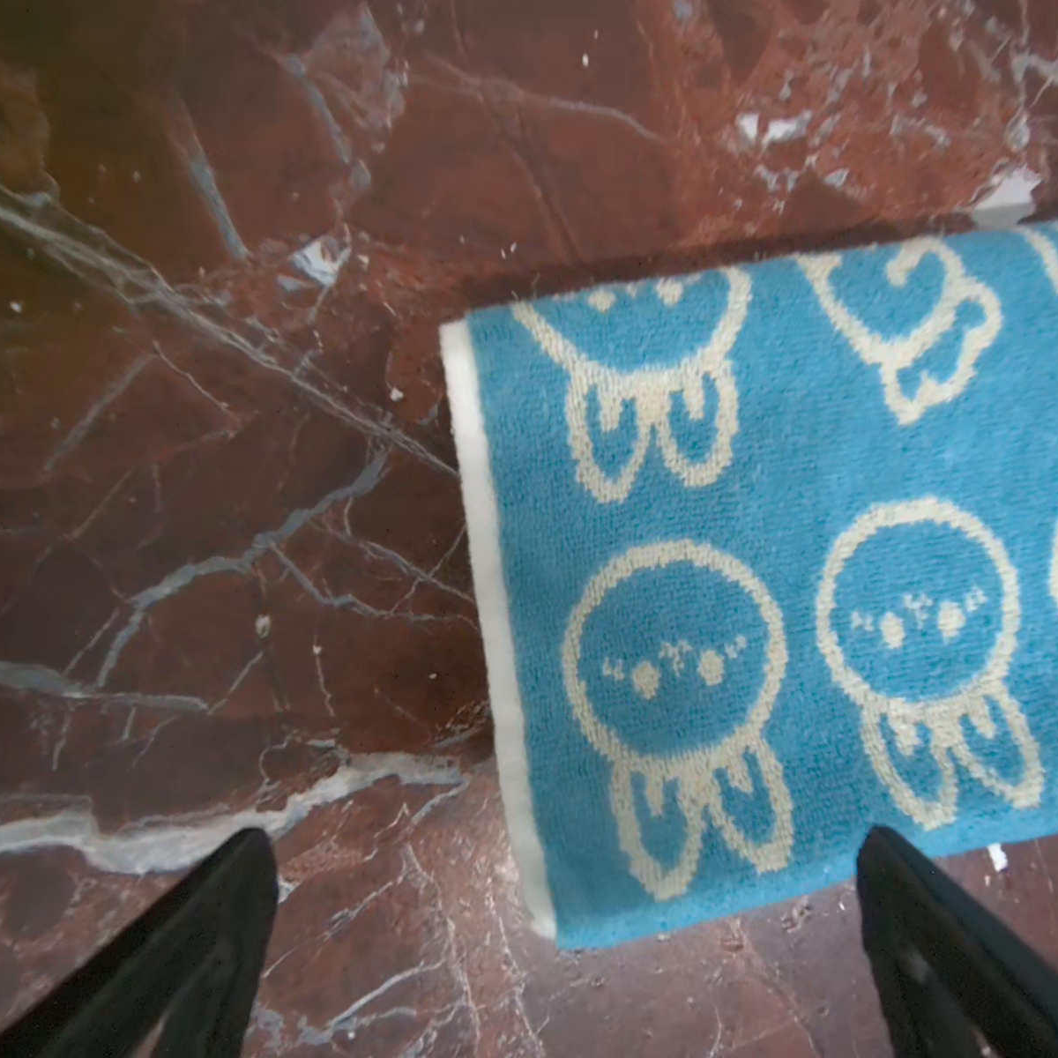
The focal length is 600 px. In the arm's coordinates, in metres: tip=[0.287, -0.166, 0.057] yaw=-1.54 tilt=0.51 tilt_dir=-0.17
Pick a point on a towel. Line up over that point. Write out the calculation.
Towel: at (942, 534)
Spot straight below the gripper: (545, 794)
Error right in the picture ≈ 0.096 m
Error up in the picture ≈ 0.050 m
Picture right, in the arm's axes = (cos(yaw), sin(yaw)) = (cos(-1.54), sin(-1.54)) = (0.031, -1.000)
Picture up, in the arm's axes = (-sin(yaw), cos(yaw)) = (1.000, 0.031)
Move = error right × picture right + error up × picture up = 0.096 × (0.031, -1.000) + 0.050 × (1.000, 0.031) = (0.053, -0.094) m
Target = tip + move = (0.287, -0.166) + (0.053, -0.094) = (0.340, -0.260) m
Distance to move = √(0.053² + (-0.094)²) = 0.108 m
Lined up before the move (within 0.02 m)? 0.108 ≥ 0.02, so no
